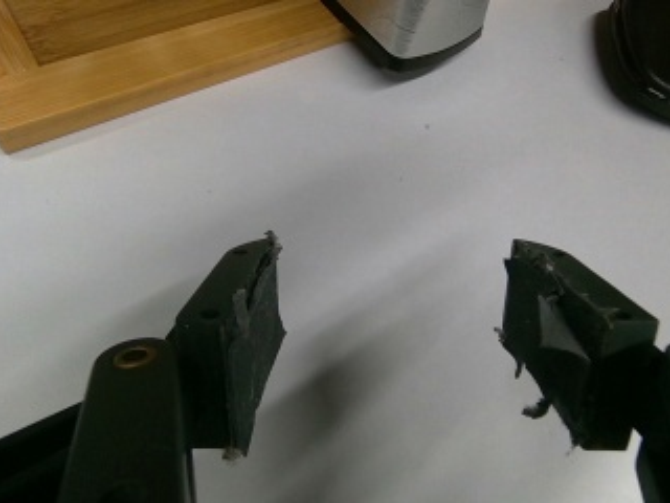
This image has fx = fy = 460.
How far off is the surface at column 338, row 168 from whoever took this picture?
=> 16.2 cm
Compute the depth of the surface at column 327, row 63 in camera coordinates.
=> 18.1 cm
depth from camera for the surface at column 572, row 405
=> 7.5 cm
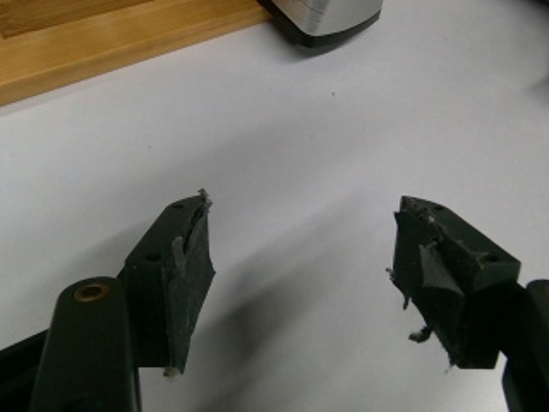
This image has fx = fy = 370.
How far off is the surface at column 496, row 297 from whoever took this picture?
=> 7.1 cm
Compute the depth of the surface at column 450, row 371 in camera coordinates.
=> 13.4 cm
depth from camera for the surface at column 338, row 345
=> 12.9 cm
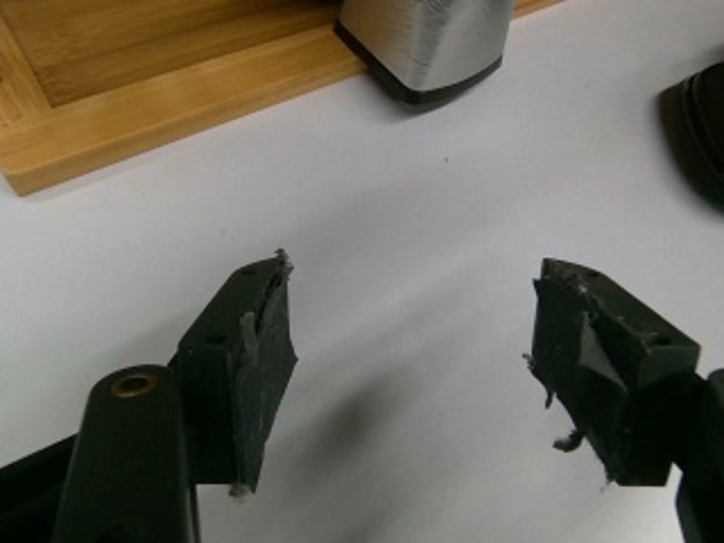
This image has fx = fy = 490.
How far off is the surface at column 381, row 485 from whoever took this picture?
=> 13.3 cm
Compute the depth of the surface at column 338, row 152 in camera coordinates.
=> 17.9 cm
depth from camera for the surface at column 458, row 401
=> 14.6 cm
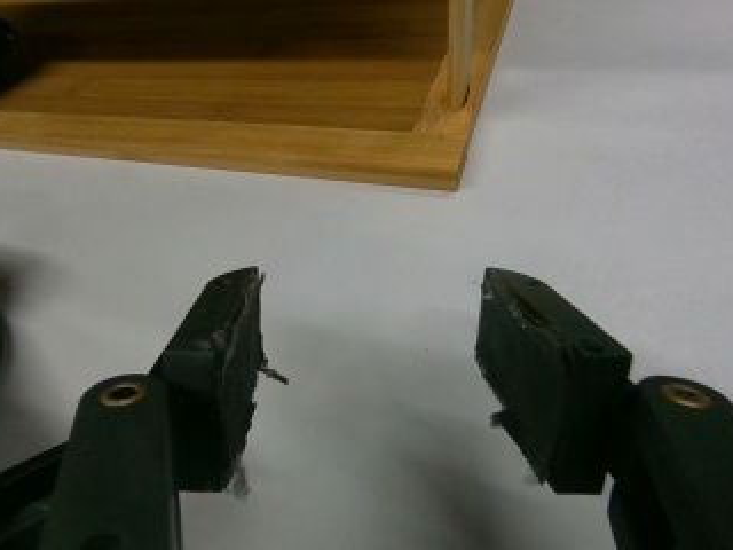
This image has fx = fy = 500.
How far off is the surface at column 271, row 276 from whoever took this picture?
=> 16.3 cm
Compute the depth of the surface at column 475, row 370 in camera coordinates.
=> 13.3 cm
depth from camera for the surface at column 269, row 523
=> 11.4 cm
